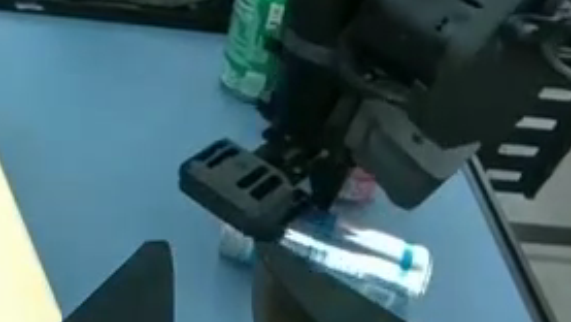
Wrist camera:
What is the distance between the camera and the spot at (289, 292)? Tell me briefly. Its depth is about 8.7 centimetres.
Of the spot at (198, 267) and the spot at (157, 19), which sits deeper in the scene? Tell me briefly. the spot at (157, 19)
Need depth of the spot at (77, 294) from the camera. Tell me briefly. It's about 44.7 centimetres away.
